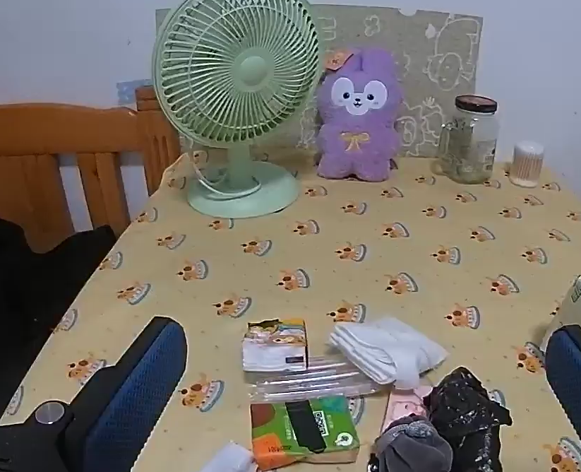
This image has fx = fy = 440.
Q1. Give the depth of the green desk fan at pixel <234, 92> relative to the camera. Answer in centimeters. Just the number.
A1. 47.9

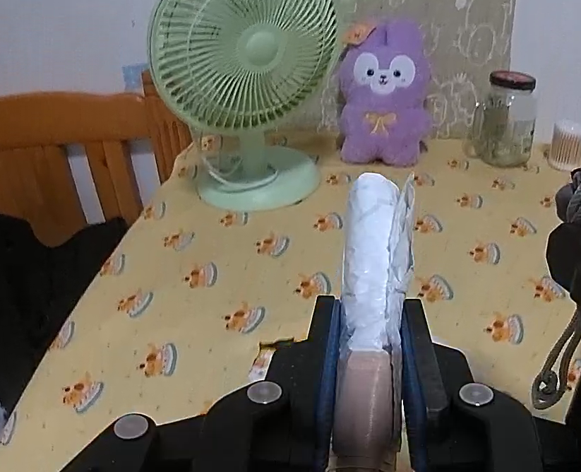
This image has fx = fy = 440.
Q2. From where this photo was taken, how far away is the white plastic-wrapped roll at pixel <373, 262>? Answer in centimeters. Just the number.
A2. 11.7

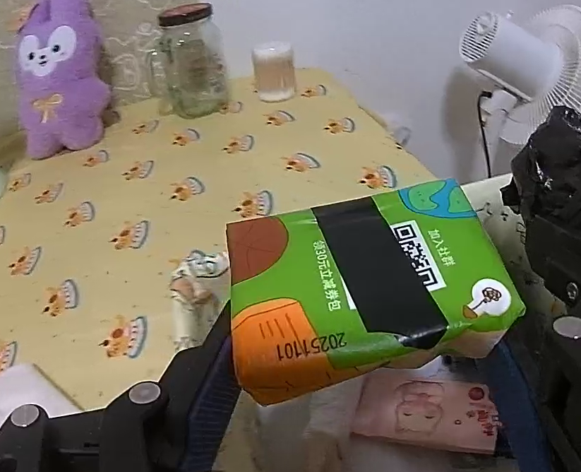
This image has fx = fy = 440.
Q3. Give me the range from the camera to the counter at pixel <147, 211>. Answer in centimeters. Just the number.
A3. 40.1

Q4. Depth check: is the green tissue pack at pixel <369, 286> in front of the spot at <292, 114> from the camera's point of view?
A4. yes

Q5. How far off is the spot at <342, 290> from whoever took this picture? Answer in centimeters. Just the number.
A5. 10.3

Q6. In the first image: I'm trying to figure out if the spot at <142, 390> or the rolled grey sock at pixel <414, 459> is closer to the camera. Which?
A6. spot at <142, 390>

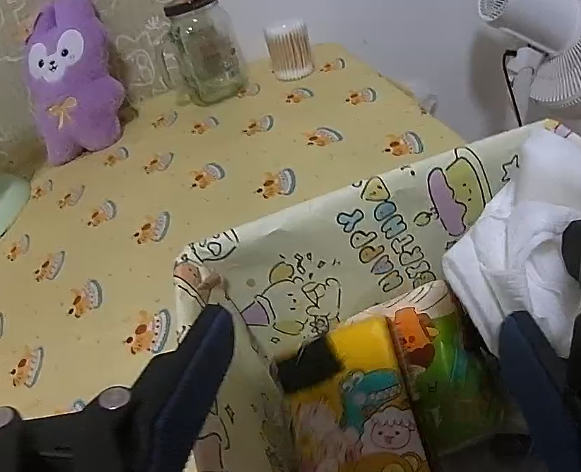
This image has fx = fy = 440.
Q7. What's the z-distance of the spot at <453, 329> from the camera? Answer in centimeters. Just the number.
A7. 15.9

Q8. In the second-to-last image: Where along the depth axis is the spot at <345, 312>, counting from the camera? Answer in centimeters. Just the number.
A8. 9.8

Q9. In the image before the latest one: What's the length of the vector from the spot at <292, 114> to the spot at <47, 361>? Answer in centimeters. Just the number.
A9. 39.3

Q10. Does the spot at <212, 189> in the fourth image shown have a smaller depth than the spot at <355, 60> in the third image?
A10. yes

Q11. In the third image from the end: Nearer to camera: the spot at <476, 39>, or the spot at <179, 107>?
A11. spot at <179, 107>

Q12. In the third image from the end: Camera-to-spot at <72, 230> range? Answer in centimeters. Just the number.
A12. 91.8

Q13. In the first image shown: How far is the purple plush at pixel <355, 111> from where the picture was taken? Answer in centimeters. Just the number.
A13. 66.6

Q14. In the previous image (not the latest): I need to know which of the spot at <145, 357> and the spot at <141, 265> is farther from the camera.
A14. spot at <141, 265>

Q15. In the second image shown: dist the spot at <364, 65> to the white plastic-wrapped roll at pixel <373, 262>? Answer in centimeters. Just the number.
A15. 55.3

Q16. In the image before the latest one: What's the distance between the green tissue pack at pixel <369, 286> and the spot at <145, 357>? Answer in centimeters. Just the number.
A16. 22.1

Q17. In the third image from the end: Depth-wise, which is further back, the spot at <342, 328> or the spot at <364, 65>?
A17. spot at <364, 65>

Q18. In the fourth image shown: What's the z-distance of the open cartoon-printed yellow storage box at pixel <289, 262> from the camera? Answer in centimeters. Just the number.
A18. 19.0

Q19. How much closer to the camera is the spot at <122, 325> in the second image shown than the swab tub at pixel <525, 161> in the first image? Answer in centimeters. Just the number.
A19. 26.4

